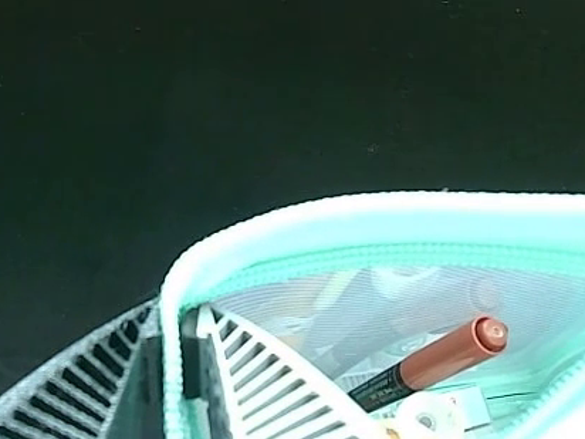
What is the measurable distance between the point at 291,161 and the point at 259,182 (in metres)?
0.018

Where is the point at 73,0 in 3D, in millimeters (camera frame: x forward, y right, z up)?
(292, -102, 102)

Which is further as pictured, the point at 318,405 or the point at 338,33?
the point at 338,33

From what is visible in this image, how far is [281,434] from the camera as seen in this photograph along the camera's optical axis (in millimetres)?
94

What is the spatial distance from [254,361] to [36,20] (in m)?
0.240

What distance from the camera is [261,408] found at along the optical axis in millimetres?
99

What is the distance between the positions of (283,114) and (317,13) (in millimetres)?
54

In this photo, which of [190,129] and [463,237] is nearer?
[463,237]

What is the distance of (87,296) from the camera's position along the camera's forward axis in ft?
0.880

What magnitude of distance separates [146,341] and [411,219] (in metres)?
0.063

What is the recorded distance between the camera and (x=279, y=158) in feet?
0.972

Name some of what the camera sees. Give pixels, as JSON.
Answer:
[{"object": "mint-trimmed translucent pouch", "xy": [416, 216]}]

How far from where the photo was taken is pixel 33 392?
0.097m

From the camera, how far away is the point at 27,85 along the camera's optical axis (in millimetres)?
281

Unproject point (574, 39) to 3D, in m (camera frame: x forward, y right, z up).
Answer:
(0.333, 0.136, 0.088)

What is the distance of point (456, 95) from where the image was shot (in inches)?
12.51

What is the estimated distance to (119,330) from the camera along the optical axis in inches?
4.75

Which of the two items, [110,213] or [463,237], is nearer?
[463,237]
